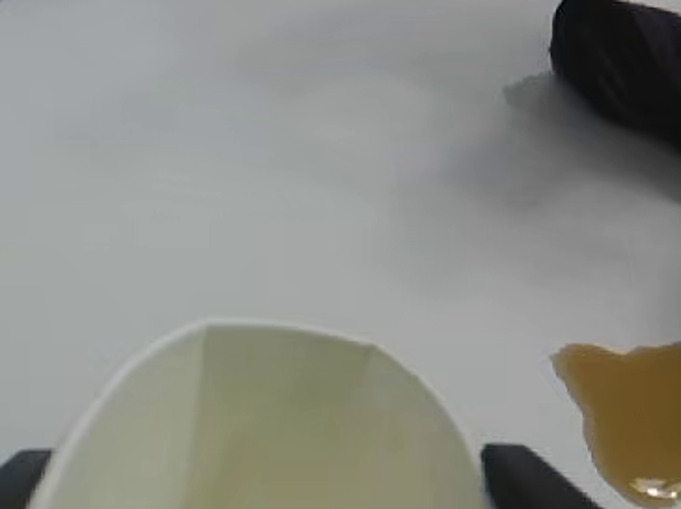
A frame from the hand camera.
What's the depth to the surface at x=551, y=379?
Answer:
28.0cm
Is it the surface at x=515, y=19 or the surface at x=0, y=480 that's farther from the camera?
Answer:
the surface at x=515, y=19
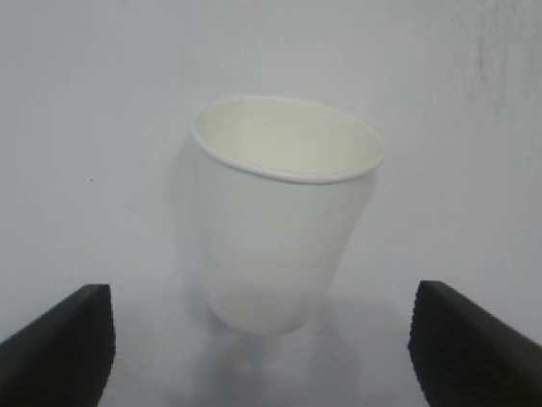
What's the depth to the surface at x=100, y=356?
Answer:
11.3cm
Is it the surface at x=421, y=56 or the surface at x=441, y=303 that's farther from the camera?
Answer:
the surface at x=421, y=56
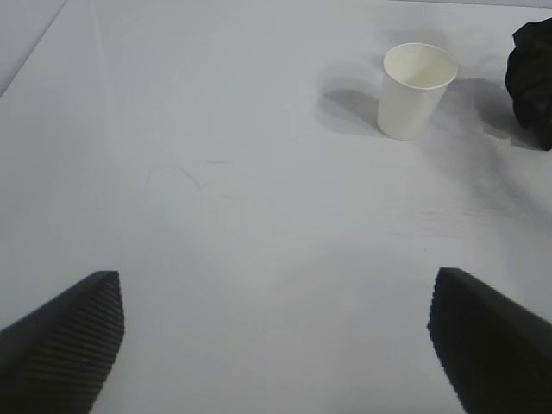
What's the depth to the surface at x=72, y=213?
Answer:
43.8cm
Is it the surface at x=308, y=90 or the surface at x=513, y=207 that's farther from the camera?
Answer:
the surface at x=308, y=90
